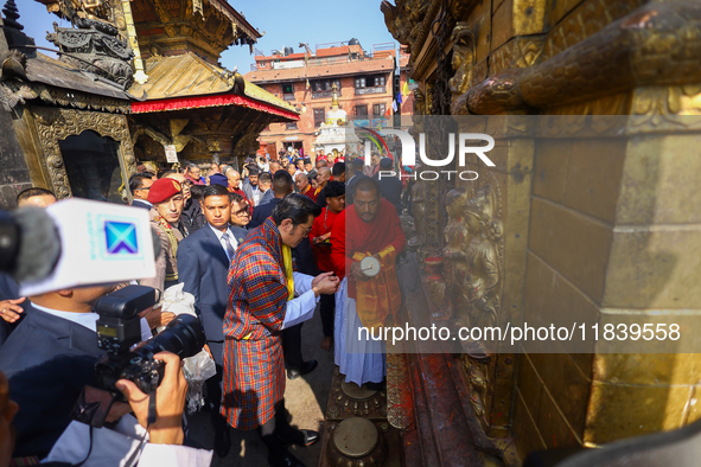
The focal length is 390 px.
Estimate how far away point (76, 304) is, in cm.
103.3
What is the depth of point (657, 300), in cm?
78.4
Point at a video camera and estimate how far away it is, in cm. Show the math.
Position in the image: (129, 334)
Opposite edges: (97, 345), (202, 331)
Span in the image = √((202 − 97)² + (345 − 331)²) = 106 px
Real span ≈ 24.7 cm
Depth = focal length × real span / span in the image = 390 × 24.7 / 106 = 90.9 cm
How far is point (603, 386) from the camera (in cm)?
83.8
